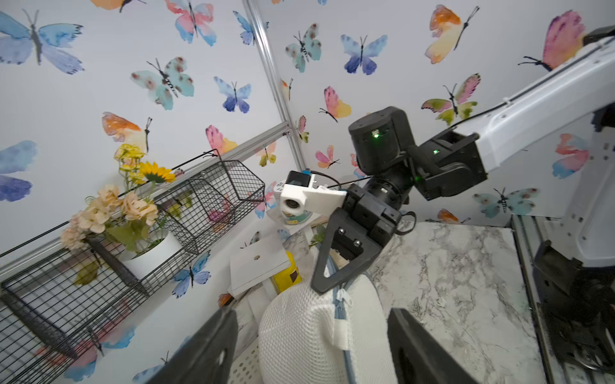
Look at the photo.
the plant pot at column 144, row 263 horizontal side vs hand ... Left
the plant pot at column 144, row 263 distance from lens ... 38.5 cm
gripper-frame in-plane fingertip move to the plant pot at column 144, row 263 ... Left 29.7 cm, then down 18.7 cm
